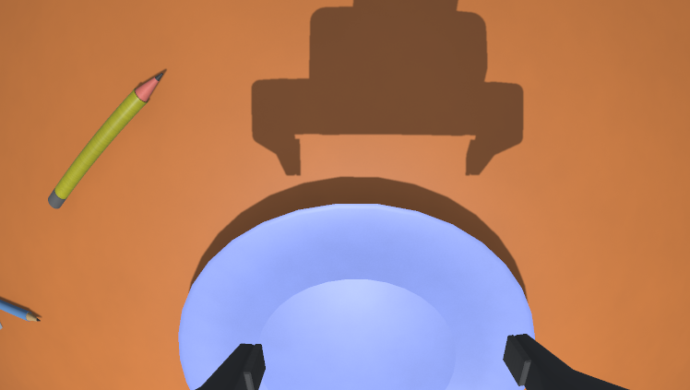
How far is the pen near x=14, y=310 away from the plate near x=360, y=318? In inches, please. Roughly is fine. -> The distance is about 13 in.
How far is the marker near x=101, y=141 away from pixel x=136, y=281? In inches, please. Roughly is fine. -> The distance is about 4 in.
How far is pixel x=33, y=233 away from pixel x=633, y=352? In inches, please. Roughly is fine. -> The distance is about 21 in.
